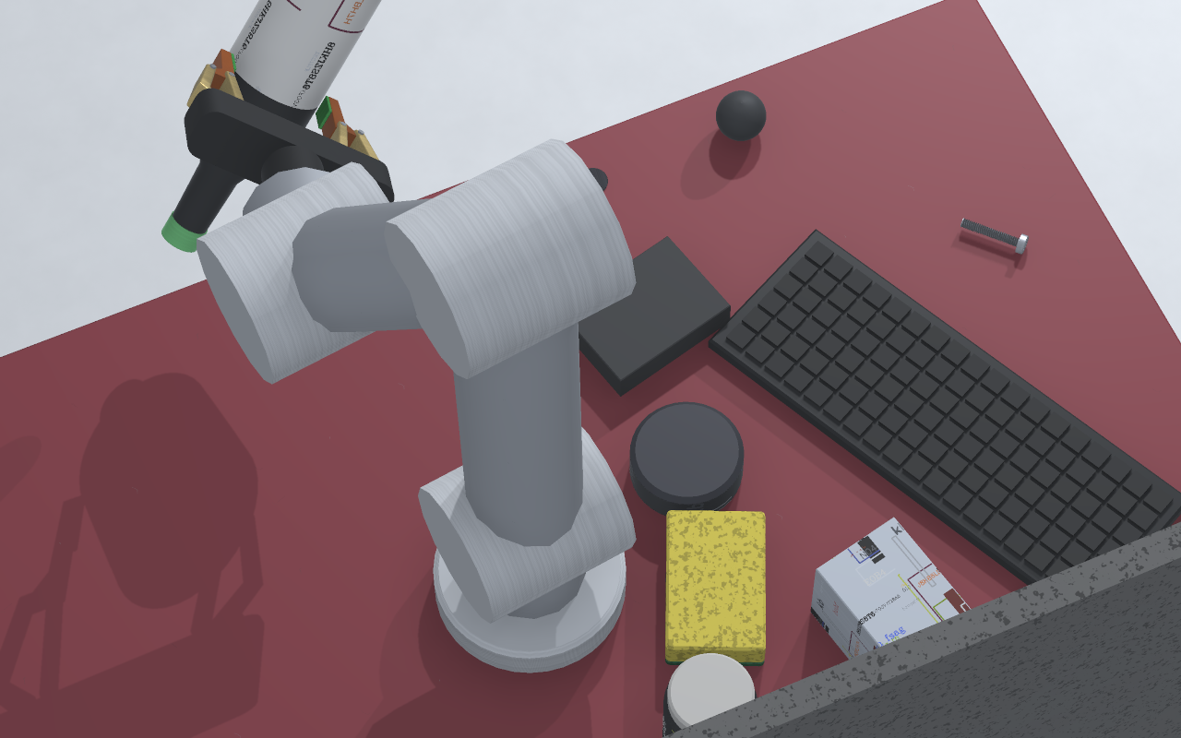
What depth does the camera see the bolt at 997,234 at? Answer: Around 9 feet.
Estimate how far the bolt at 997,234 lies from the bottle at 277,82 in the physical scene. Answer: It's about 2 feet.
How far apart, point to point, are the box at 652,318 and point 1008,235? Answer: I'd say 1 foot.
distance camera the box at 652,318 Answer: The camera is 8 feet from the box at 652,318.
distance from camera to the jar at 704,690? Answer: It's roughly 8 feet from the lens.
